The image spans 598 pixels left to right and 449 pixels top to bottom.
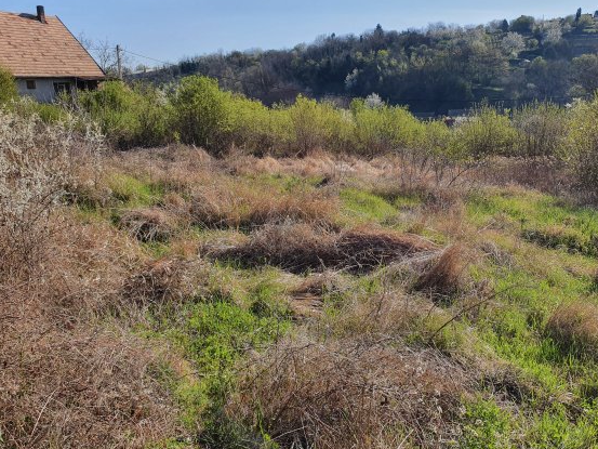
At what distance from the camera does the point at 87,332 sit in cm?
326

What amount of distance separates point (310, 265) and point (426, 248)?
1.47 meters

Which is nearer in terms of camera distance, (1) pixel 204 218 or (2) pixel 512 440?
(2) pixel 512 440

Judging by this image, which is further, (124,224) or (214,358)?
(124,224)

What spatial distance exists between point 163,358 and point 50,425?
0.98 m

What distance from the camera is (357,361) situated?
297cm

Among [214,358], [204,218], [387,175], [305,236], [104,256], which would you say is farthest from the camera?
[387,175]

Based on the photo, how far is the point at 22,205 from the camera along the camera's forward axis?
3.97 metres

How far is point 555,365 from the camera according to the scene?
3.58 m

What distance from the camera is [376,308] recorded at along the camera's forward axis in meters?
3.89

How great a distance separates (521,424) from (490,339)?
3.57 feet

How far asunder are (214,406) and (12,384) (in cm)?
117

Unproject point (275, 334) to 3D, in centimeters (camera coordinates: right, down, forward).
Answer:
(-20, 93, 380)

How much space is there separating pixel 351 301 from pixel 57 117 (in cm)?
1065

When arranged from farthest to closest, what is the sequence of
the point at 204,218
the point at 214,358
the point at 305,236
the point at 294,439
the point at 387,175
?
the point at 387,175 → the point at 204,218 → the point at 305,236 → the point at 214,358 → the point at 294,439

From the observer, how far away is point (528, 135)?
14.7 metres

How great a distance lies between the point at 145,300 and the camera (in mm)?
4227

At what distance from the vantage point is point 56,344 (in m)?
2.87

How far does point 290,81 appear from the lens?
55.2m

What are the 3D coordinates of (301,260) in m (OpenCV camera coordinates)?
(0.03, 0.44, 5.52)

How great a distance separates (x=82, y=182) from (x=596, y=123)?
10.1 m

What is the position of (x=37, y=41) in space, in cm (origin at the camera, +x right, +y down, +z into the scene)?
(-1366, -955, 2325)

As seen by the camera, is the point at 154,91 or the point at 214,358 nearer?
the point at 214,358
